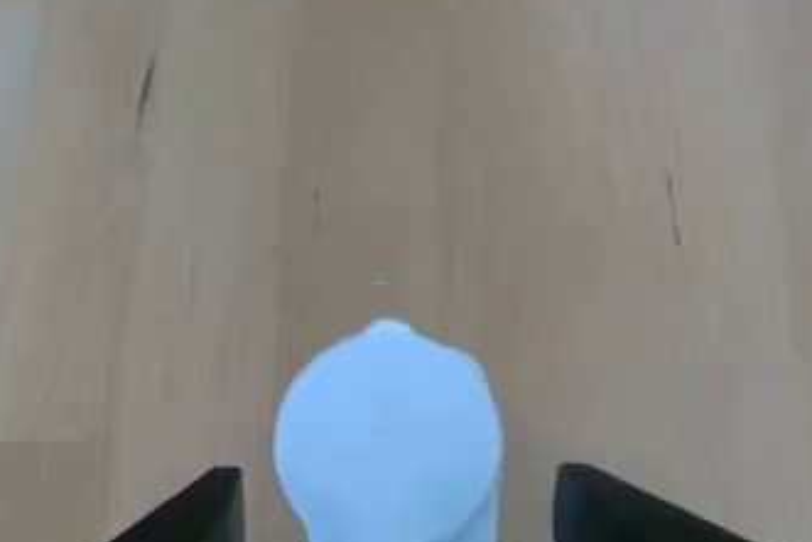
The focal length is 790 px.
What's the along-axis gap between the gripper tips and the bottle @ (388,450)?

~2.4 cm

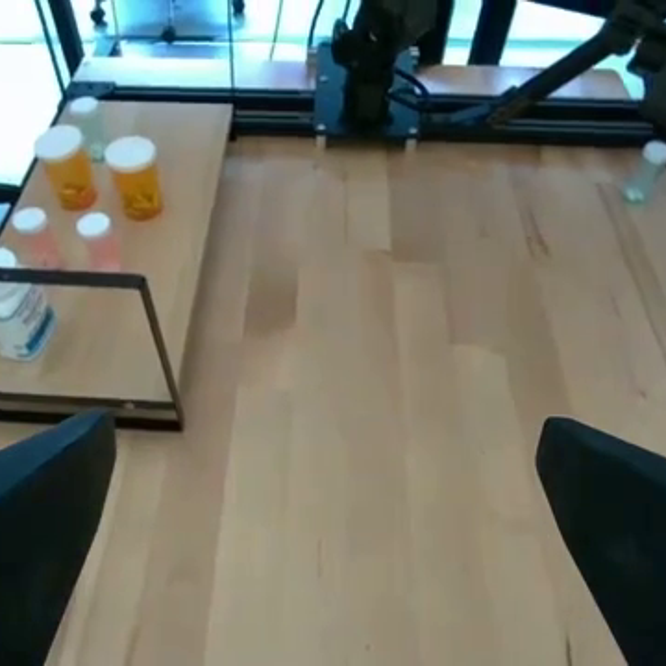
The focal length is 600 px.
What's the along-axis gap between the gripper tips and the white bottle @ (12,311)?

~32.0 cm

